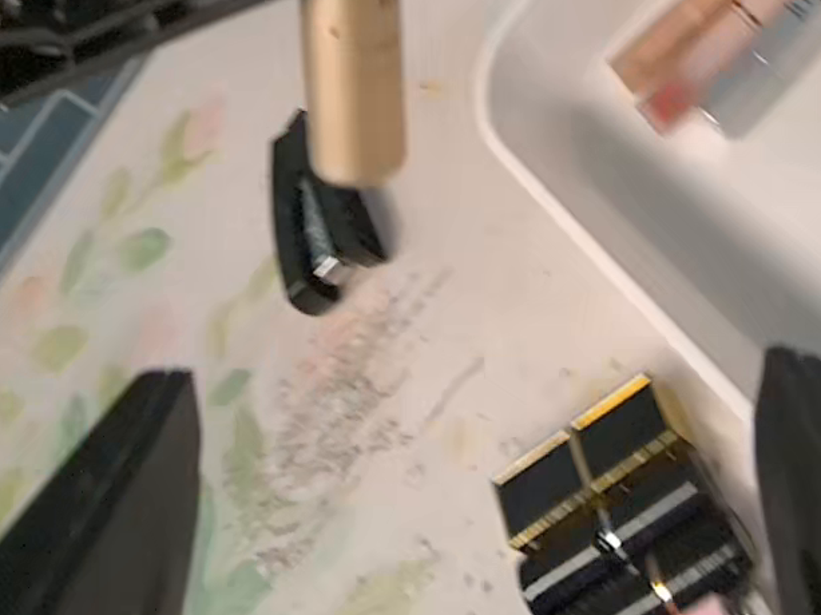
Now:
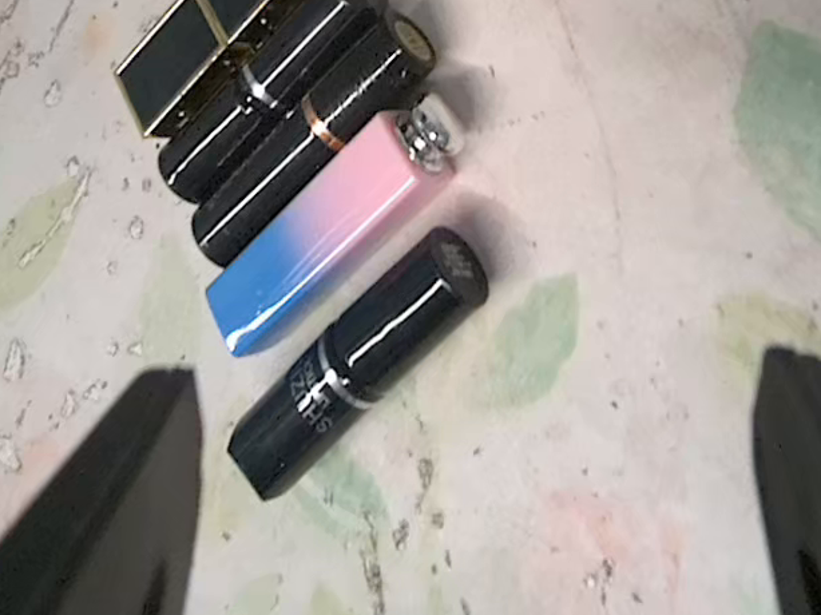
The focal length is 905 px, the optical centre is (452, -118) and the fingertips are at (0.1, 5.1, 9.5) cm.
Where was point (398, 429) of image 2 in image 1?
out of view
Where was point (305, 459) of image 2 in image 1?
out of view
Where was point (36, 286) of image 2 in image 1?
out of view
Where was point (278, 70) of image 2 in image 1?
[631, 527]
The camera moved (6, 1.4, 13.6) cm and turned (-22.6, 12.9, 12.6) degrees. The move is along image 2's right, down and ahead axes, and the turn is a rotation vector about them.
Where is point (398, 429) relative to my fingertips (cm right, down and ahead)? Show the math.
Match in image 1: out of view, so can't triangulate
Depth ~ 22.6 cm
Right of the camera ~ -1.4 cm
Down from the camera ~ 12.7 cm
From the fingertips = (right, down, depth) - fingertips = (-1.4, 12.7, 22.6) - (0.1, 5.1, 9.5) = (-1.5, 7.6, 13.1) cm
Is that point where the fingertips would close? no
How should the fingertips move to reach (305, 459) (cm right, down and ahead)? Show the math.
Match in image 1: out of view, so can't triangulate
Depth ~ 22.1 cm
Right of the camera ~ -3.6 cm
Down from the camera ~ 13.1 cm
From the fingertips = (right, down, depth) - fingertips = (-3.6, 13.1, 22.1) - (0.1, 5.1, 9.5) = (-3.7, 8.0, 12.6) cm
Is that point where the fingertips would close? no
